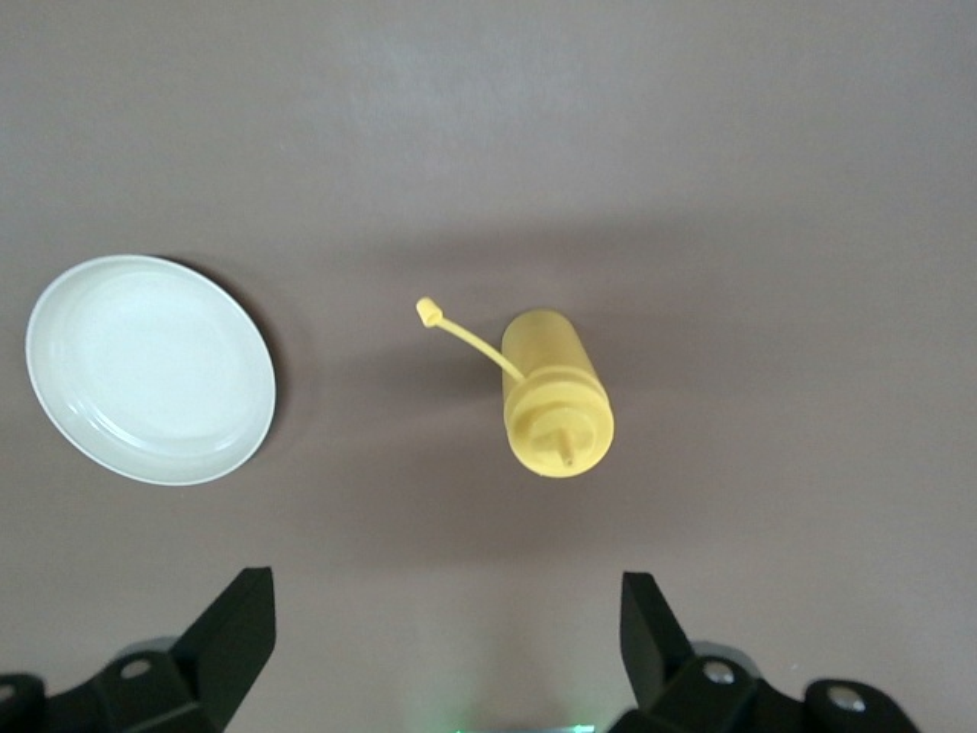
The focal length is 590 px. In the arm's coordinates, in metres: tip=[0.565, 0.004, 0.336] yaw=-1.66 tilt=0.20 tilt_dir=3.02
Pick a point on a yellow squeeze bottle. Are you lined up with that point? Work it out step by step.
Yellow squeeze bottle: pixel (557, 403)
Where the gripper would land: (476, 315)
Offset right in the image ≈ 0.048 m
Offset up in the image ≈ -0.014 m
Image right, in the arm's axes = (cos(yaw), sin(yaw)) = (cos(-1.66), sin(-1.66)) = (-0.089, -0.996)
Image up, in the arm's axes = (-sin(yaw), cos(yaw)) = (0.996, -0.089)
Move = offset right × image right + offset up × image up = 0.048 × (-0.089, -0.996) + (-0.014) × (0.996, -0.089) = (-0.018, -0.047) m
Target = tip + move = (0.565, 0.004) + (-0.018, -0.047) = (0.547, -0.043) m
Distance to move = √((-0.018)² + (-0.047)²) = 0.050 m
Lined up (within 0.02 m)? 0.050 ≥ 0.02, so no
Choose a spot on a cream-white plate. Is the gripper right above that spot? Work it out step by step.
Cream-white plate: pixel (150, 371)
Where the gripper would land: (476, 315)
Offset right in the image ≈ -0.278 m
Offset up in the image ≈ -0.045 m
Image right, in the arm's axes = (cos(yaw), sin(yaw)) = (cos(-1.66), sin(-1.66)) = (-0.089, -0.996)
Image up, in the arm's axes = (-sin(yaw), cos(yaw)) = (0.996, -0.089)
Move = offset right × image right + offset up × image up = -0.278 × (-0.089, -0.996) + (-0.045) × (0.996, -0.089) = (-0.020, 0.281) m
Target = tip + move = (0.565, 0.004) + (-0.020, 0.281) = (0.545, 0.285) m
Distance to move = √((-0.020)² + 0.281²) = 0.282 m
Lined up (within 0.02 m)? 0.282 ≥ 0.02, so no
